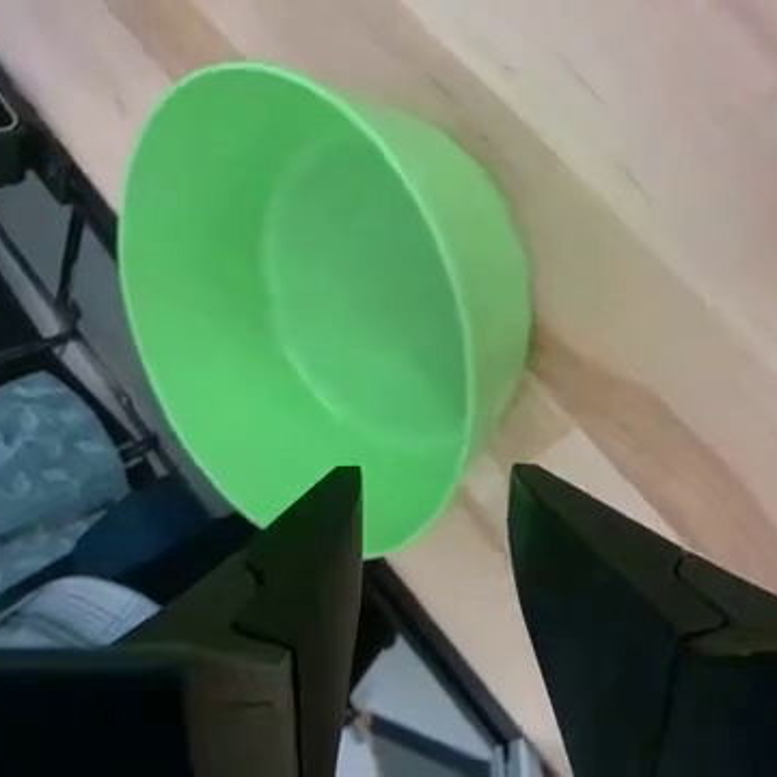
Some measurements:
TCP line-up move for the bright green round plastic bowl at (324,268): 27 mm left, then 14 mm up
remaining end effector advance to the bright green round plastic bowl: 114 mm
